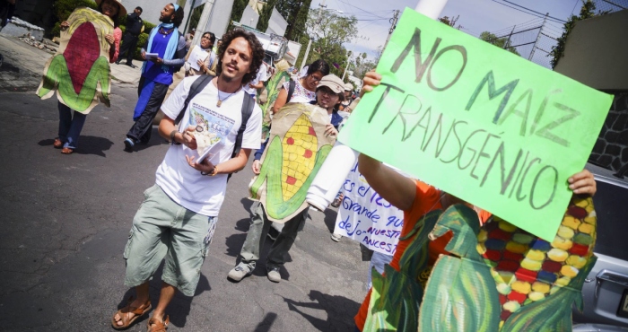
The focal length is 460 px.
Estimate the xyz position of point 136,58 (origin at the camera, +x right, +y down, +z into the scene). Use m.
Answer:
(-6.94, -4.20, 17.94)

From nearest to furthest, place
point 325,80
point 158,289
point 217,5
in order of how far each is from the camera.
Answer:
point 158,289
point 325,80
point 217,5

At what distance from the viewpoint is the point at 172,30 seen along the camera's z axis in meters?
6.80

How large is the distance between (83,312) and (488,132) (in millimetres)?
2677

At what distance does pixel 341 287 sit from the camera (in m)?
4.94

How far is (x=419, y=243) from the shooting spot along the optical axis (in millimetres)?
1806

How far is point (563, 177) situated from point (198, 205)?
208 cm

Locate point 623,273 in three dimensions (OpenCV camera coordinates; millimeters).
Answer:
(2605, 901, 3848)

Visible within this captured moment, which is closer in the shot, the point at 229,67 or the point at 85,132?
the point at 229,67

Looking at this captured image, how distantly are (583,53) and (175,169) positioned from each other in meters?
12.3

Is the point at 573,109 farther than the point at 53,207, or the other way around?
the point at 53,207

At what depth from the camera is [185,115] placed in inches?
115

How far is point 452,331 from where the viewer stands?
5.08 feet

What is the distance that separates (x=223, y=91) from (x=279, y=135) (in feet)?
4.58

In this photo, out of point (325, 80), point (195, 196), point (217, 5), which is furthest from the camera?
point (217, 5)

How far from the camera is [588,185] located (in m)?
1.64

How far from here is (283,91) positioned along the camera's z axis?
498 centimetres

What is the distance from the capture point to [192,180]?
289 centimetres

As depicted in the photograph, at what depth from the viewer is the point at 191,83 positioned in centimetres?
296

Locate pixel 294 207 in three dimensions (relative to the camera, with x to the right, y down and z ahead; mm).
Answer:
(-173, 375, 4117)

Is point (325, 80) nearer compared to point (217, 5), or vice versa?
point (325, 80)

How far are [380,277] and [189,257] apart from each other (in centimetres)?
148

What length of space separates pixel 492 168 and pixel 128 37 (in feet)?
50.1
